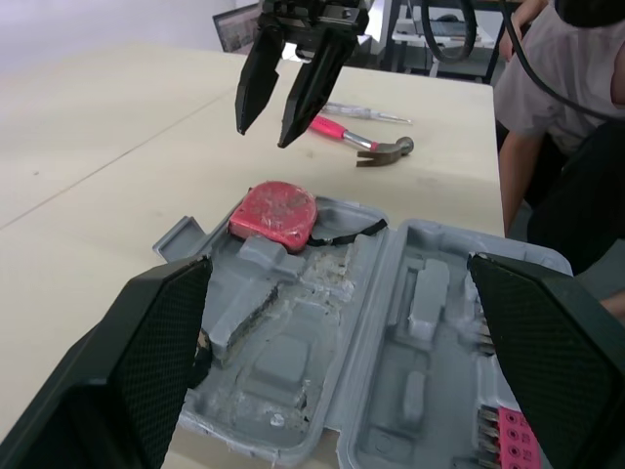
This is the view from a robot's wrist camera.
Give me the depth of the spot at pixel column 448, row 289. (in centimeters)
25.2 centimeters

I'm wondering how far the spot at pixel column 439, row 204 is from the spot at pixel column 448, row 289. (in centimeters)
12.5 centimeters

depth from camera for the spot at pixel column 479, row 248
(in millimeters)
283 millimeters

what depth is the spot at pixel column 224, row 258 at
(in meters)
0.278 meters

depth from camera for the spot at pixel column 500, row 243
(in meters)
0.280 meters

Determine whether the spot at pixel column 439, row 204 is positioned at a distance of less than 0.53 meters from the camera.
yes

